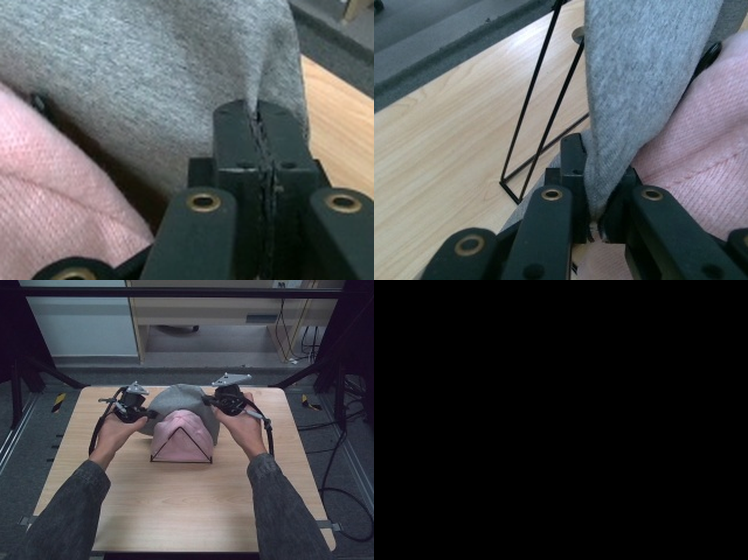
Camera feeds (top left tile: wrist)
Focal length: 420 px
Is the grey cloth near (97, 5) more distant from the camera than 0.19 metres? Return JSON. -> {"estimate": false}
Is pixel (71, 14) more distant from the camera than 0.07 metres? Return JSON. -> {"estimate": true}
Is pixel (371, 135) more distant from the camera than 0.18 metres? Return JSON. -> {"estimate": true}
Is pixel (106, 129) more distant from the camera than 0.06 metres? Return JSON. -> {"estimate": true}
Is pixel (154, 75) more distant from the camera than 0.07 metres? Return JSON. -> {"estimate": true}
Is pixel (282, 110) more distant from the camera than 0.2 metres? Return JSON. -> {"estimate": false}
